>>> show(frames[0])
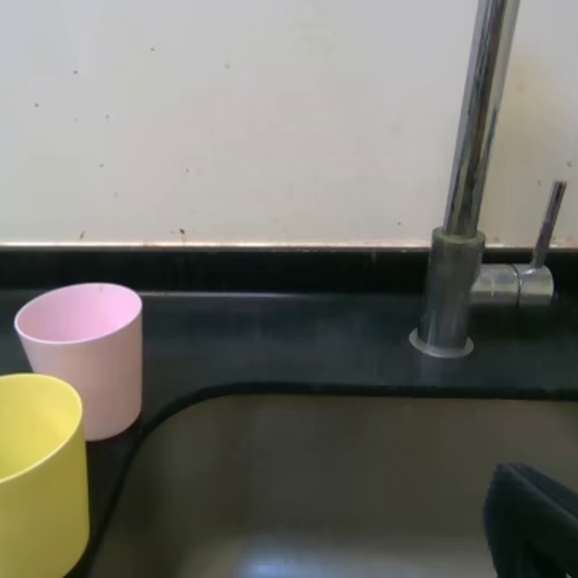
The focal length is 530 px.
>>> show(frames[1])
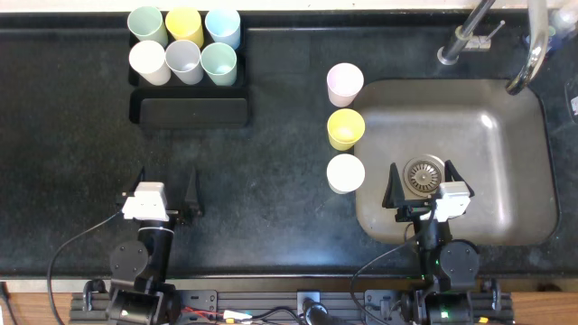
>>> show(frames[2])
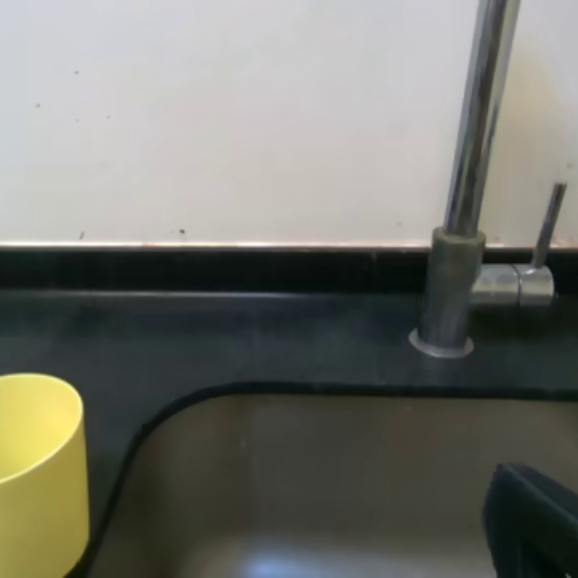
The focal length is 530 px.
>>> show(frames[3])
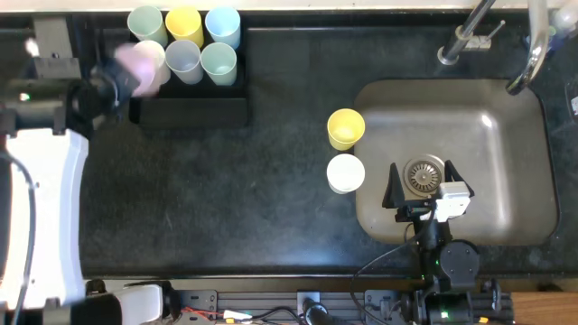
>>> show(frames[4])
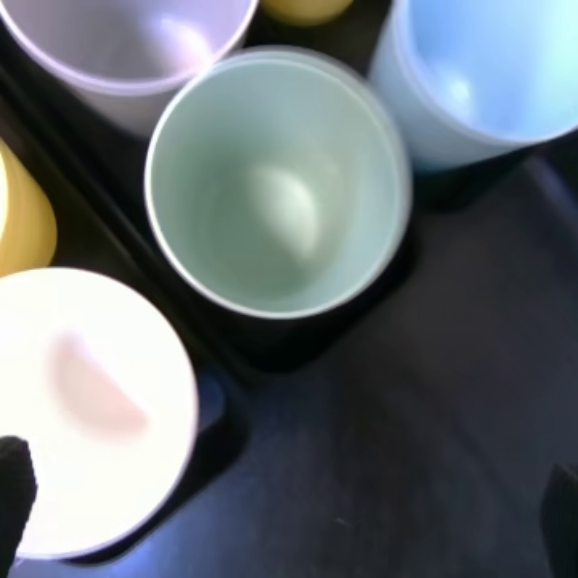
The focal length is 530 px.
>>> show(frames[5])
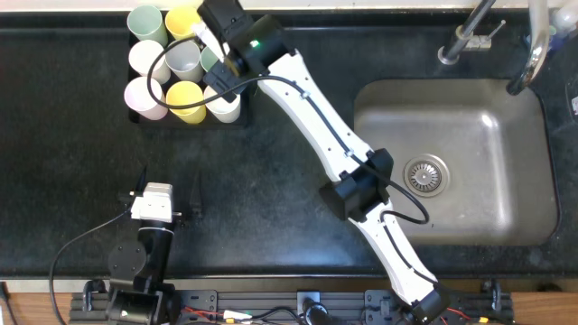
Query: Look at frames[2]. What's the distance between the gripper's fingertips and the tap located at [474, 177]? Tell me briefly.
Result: 33.5 centimetres, roughly.
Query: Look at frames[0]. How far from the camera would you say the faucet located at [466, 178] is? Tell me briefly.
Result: Around 36.5 centimetres.
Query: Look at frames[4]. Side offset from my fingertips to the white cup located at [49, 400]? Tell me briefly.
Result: About 7.2 centimetres left.
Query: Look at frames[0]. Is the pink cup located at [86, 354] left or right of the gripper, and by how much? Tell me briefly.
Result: My estimate is 8.6 centimetres left.
